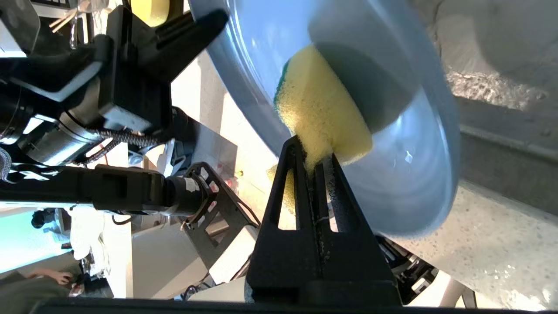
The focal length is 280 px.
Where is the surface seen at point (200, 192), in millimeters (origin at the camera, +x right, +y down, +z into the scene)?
(-183, 75, 646)

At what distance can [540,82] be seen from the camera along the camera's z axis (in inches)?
15.49

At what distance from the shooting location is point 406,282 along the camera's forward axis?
1.089 meters

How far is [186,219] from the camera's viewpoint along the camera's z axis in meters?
0.665

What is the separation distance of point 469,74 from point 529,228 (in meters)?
0.310

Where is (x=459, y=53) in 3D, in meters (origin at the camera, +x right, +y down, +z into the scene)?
(0.302, -0.178, 0.462)

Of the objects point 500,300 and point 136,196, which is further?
point 136,196

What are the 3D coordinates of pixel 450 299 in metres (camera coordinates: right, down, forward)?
(0.604, 0.494, 0.976)

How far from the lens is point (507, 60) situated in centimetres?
41.8

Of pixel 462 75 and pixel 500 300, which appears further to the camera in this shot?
pixel 462 75

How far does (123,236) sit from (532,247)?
1562 mm

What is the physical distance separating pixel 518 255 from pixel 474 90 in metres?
0.307

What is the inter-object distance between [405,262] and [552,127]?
0.770 m

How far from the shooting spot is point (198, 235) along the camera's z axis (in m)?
0.657

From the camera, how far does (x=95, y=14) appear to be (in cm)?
104.8

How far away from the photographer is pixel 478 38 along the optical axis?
44.1 centimetres

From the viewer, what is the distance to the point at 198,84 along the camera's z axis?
617 mm

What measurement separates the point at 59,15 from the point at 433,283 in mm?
1666

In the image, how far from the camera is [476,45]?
17.47 inches

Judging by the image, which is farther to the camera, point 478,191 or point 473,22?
point 473,22

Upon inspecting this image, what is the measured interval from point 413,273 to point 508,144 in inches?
32.11

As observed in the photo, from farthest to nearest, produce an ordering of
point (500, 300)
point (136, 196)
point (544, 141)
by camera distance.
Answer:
point (136, 196) → point (544, 141) → point (500, 300)

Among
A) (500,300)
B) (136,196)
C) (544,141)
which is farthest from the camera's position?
(136,196)
